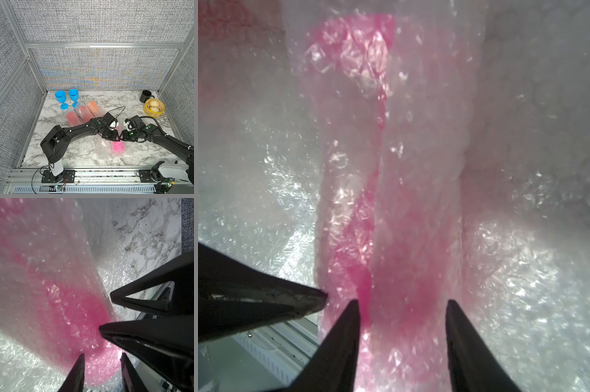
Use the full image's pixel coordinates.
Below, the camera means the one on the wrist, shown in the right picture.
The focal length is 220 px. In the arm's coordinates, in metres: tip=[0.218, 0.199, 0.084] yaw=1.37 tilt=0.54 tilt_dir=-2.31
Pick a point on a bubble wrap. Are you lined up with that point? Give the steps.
Bubble wrap: at (573, 254)
Where the gripper would land: (451, 245)
Error right in the image ≈ 0.070 m
Error up in the image ≈ 0.010 m (measured parallel to the ground, though from here the point appears below the landing spot)
Image right, in the arm's axes = (cos(yaw), sin(yaw)) = (cos(1.37), sin(1.37)) = (0.199, 0.980)
Image up, in the arm's axes = (-sin(yaw), cos(yaw)) = (-0.980, 0.199)
Move = error right × image right + error up × image up = 0.070 × (0.199, 0.980) + 0.010 × (-0.980, 0.199) = (0.004, 0.071) m
Target = tip + move = (0.218, 0.199) + (0.004, 0.071) = (0.222, 0.270) m
Length of the move = √(0.004² + 0.071²) = 0.071 m
Lined up (within 0.02 m)? 0.071 ≥ 0.02, so no
